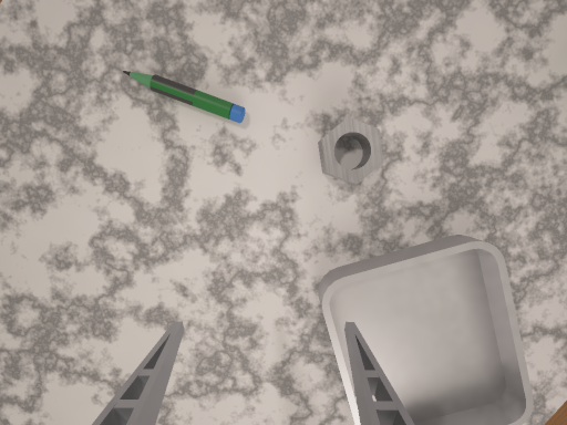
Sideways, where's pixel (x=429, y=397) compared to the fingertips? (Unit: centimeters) My estimate is 12.4 cm right.
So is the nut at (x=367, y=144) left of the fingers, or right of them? Hmm, right.
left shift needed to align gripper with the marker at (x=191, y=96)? Yes
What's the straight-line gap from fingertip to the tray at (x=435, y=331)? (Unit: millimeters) approx 173 mm
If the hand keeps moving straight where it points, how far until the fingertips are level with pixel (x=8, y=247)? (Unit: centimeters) 9.7 cm in the pointing direction.
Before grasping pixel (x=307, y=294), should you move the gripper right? Yes
